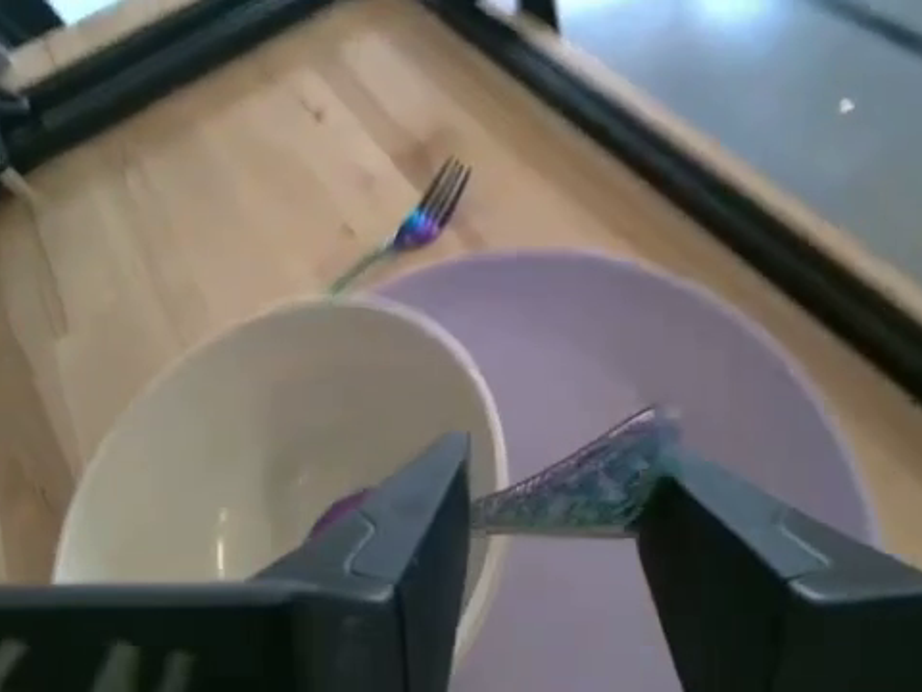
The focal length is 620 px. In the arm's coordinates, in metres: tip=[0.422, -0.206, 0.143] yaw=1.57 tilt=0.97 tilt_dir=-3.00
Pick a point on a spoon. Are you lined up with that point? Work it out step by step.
Spoon: at (588, 485)
Where the gripper would land if lowered vertically: (603, 615)
Offset right in the picture ≈ 0.005 m (measured parallel to the ground, though from here the point appears left of the landing spot)
Offset up in the picture ≈ -0.011 m (measured parallel to the ground, though from here the point appears above the landing spot)
Picture right, in the arm's axes = (cos(yaw), sin(yaw)) = (cos(1.57), sin(1.57)) = (0.001, 1.000)
Picture up, in the arm's axes = (-sin(yaw), cos(yaw)) = (-1.000, 0.001)
Move = offset right · picture right + offset up · picture up = 0.005 · (0.001, 1.000) + (-0.011) · (-1.000, 0.001) = (0.011, 0.005) m
New position = tip + move = (0.422, -0.206) + (0.011, 0.005) = (0.433, -0.201) m
Length of the move = √(0.011² + 0.005²) = 0.012 m
Lined up (within 0.02 m)? 0.012 < 0.02, so yes
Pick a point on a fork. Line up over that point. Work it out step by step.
Fork: at (410, 222)
Where the gripper would land if lowered vertically: (603, 615)
Offset right in the picture ≈ -0.085 m
Offset up in the picture ≈ 0.201 m
Picture right, in the arm's axes = (cos(yaw), sin(yaw)) = (cos(1.57), sin(1.57)) = (0.001, 1.000)
Picture up, in the arm's axes = (-sin(yaw), cos(yaw)) = (-1.000, 0.001)
Move = offset right · picture right + offset up · picture up = -0.085 · (0.001, 1.000) + 0.201 · (-1.000, 0.001) = (-0.201, -0.085) m
New position = tip + move = (0.422, -0.206) + (-0.201, -0.085) = (0.221, -0.291) m
Length of the move = √((-0.201)² + (-0.085)²) = 0.218 m
Lined up before moving (within 0.02 m)? 0.218 ≥ 0.02, so no
